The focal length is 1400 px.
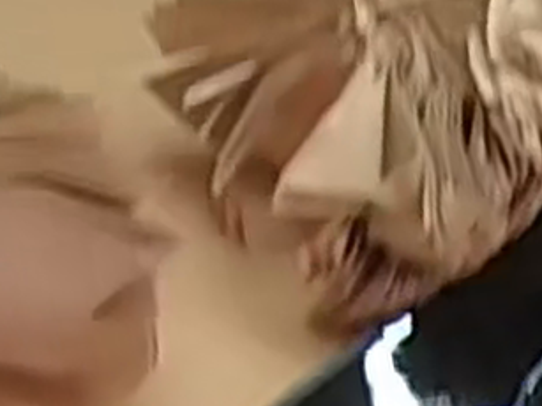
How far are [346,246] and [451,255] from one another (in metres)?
0.05

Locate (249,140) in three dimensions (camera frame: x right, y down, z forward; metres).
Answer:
(-0.007, -0.022, 0.495)

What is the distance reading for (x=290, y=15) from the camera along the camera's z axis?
1.636ft

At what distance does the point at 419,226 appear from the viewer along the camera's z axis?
0.45m

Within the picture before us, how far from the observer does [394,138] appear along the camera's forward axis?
0.47m

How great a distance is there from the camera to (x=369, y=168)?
46.7 centimetres

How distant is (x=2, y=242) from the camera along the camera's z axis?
1.419 ft

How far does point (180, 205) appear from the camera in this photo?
524 mm

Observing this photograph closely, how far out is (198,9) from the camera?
1.694 feet

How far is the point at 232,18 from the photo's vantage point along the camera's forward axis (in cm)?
50.5

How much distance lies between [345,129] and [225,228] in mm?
77

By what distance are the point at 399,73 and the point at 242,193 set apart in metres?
0.07

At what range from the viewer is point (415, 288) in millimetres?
476

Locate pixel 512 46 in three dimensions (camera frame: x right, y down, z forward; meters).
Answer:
(0.081, -0.053, 0.469)

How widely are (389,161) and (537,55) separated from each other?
6.1 centimetres

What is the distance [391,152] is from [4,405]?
0.15m

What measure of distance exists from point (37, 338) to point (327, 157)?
0.11 m

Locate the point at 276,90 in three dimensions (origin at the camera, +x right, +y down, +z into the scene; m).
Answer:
(0.002, -0.039, 0.493)

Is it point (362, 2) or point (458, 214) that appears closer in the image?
point (458, 214)
